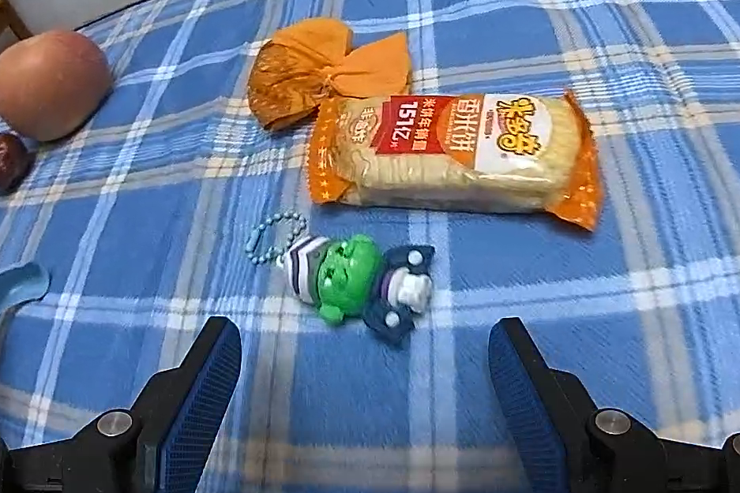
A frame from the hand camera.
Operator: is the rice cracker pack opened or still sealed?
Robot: still sealed
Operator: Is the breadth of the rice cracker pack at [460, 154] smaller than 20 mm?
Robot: No.
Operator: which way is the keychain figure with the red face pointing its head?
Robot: The keychain figure's face is green, not red, and its head points left toward the bead chain.
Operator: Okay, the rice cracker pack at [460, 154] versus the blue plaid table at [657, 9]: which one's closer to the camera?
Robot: The rice cracker pack.
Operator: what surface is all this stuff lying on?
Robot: blue and white plaid cloth
